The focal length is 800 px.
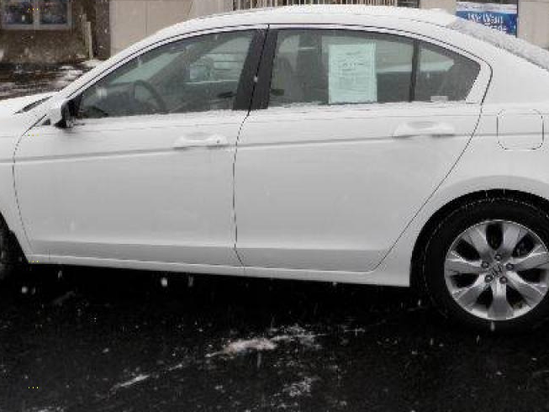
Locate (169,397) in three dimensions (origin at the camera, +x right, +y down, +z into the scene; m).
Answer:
(-0.43, 0.78, 3.31)

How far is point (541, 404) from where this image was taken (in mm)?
3194

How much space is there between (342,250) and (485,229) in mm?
681

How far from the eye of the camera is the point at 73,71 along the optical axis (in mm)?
19721

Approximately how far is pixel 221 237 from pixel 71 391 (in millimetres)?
1044

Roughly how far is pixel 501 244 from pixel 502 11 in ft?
52.9

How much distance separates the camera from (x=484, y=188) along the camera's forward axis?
3.62 meters

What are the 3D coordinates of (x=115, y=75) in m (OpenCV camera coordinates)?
(-0.83, -0.68, 4.16)

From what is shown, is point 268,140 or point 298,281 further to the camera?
point 298,281

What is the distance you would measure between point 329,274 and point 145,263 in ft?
3.21

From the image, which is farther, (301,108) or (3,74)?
(3,74)

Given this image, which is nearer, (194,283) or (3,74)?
(194,283)

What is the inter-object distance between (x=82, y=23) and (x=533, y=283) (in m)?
25.2

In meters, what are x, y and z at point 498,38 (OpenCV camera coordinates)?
(1.13, -0.85, 3.97)

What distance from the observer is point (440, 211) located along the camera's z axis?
12.3 feet

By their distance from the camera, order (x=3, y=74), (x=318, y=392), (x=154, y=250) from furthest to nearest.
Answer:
(x=3, y=74) > (x=154, y=250) > (x=318, y=392)

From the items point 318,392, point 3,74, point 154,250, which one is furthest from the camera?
point 3,74

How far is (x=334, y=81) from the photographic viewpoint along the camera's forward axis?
3878 mm

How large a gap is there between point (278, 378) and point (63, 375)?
934 millimetres

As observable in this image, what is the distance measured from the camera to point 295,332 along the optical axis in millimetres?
3932

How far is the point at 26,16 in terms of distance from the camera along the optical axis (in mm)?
27338

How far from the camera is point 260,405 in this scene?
127 inches

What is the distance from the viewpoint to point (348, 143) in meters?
3.74
